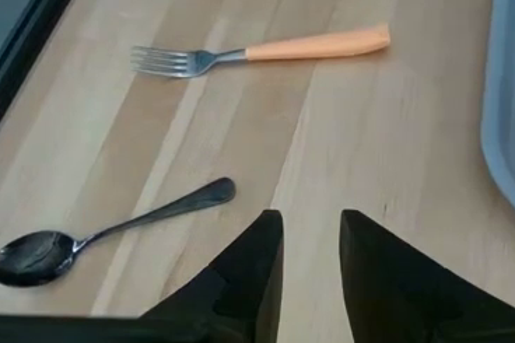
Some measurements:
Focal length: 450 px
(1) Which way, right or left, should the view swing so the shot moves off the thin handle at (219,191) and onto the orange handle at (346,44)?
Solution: Right.
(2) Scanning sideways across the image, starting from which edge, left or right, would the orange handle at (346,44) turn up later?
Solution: Left.
